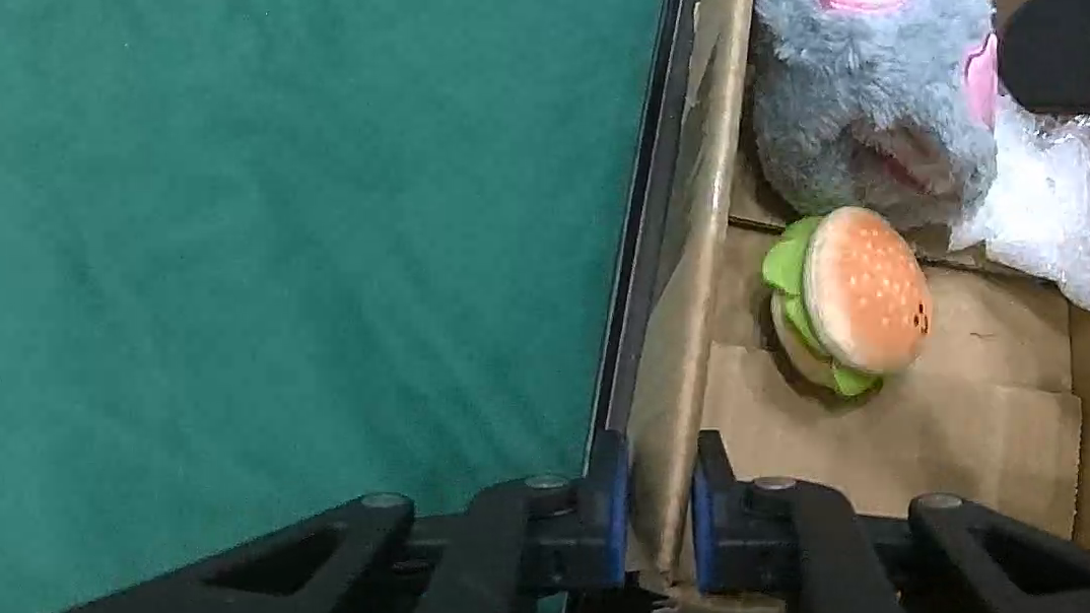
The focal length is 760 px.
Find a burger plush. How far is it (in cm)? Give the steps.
Pixel: (849, 301)
Opposite edges: (820, 216), (876, 385)
Size in the image = sqrt((876 - 820)**2 + (385 - 216)**2) = 178 px
True size ~ 5.0 cm
Distance = focal length * true size / size in the image = 760 * 5.0 / 178 = 21.3 cm
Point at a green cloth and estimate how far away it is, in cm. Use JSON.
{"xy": [246, 174], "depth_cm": 25.9}
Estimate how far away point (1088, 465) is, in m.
0.220
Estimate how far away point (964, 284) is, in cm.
25.1
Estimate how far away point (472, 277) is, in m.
0.251
